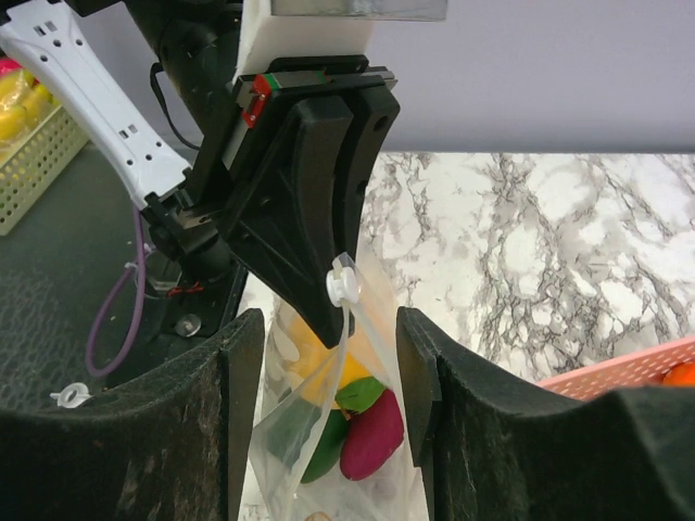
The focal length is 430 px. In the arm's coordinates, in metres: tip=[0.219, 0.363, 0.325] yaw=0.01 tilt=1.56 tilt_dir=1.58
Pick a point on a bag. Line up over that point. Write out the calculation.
Bag: at (358, 442)
Where the gripper would land: (352, 461)
Error right in the image ≈ 0.005 m
Error up in the image ≈ 0.011 m
Image right, in the arm's axes = (cos(yaw), sin(yaw)) = (cos(0.01), sin(0.01)) = (1.000, 0.010)
Image up, in the arm's axes = (-sin(yaw), cos(yaw)) = (-0.010, 1.000)
Move = error right × image right + error up × image up = 0.005 × (1.000, 0.010) + 0.011 × (-0.010, 1.000) = (0.005, 0.011) m
Target = tip + move = (0.219, 0.363) + (0.005, 0.011) = (0.224, 0.374) m
Length of the move = √(0.005² + 0.011²) = 0.012 m
Lined up to begin with (within 0.02 m)? 0.012 < 0.02, so yes
